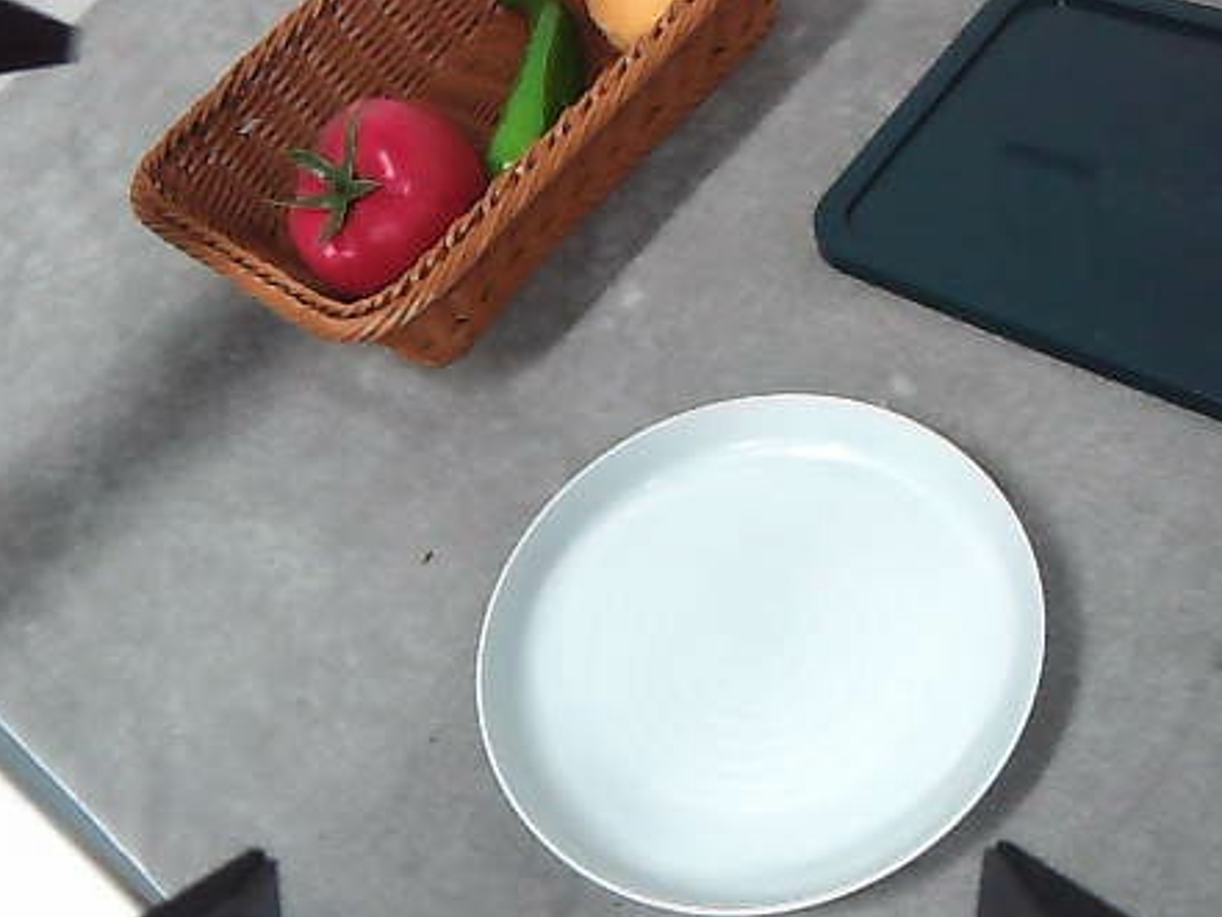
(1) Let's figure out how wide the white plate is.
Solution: about 18.3 cm
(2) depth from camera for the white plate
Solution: about 40.8 cm
